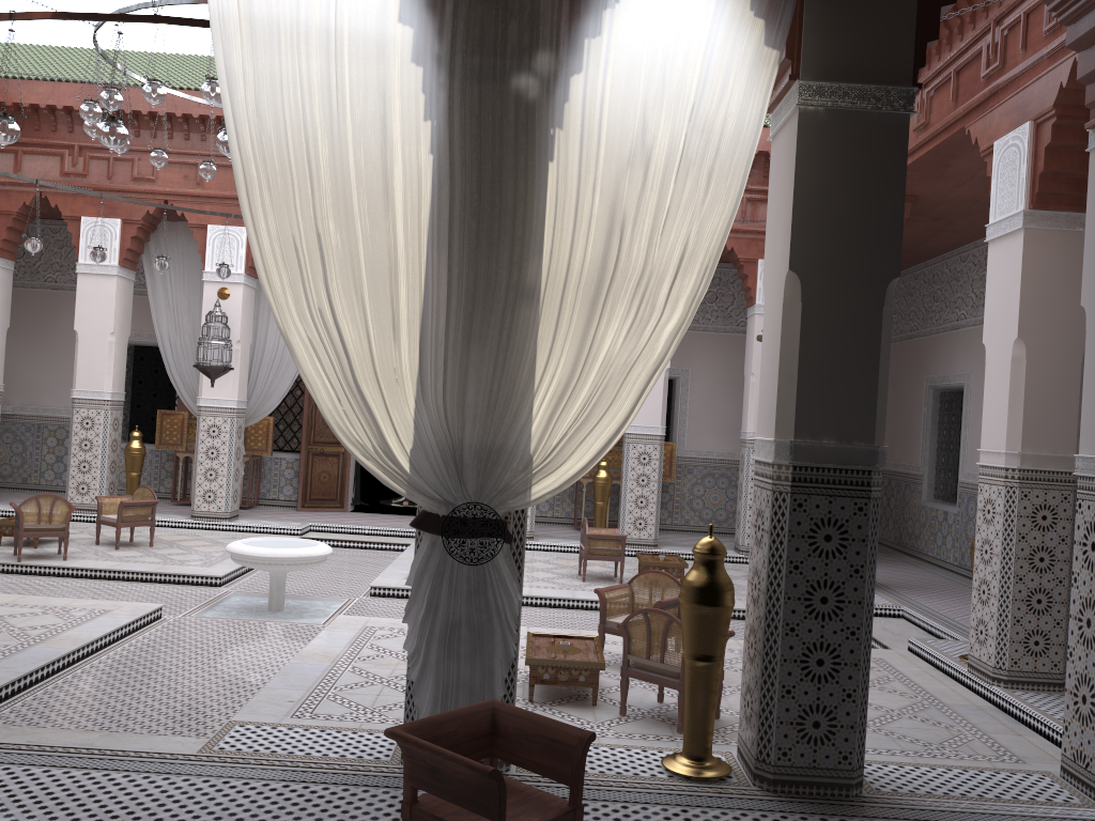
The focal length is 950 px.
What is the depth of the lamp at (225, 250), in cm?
516.9
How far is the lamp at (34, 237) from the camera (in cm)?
461.5
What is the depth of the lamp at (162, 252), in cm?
503.1
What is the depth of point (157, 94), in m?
4.167
